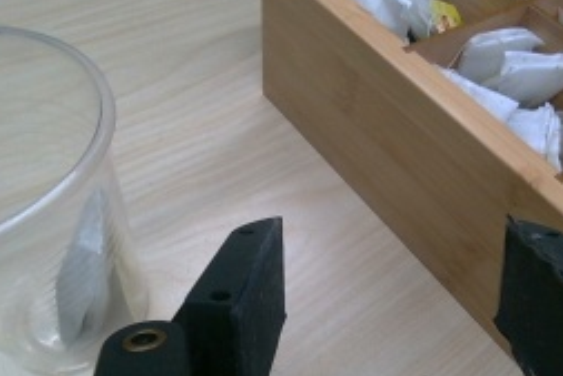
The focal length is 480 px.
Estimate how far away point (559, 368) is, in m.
0.081
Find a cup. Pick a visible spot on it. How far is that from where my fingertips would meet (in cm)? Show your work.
Where the fingertips would meet: at (395, 265), depth ≈ 11.4 cm
Cup: at (7, 254), depth ≈ 9.6 cm
Forward = object depth − fingertip depth = 9.6 − 11.4 = -1.8 cm
Right of the fingertips ≈ -7.9 cm
Down from the fingertips ≈ -0.3 cm
Total distance = √(forward² + right² + down²) = √((-1.8)² + (-7.9)² + (-0.3)²) = 8.1 cm
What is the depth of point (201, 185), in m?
0.219
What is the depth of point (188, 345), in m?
0.069
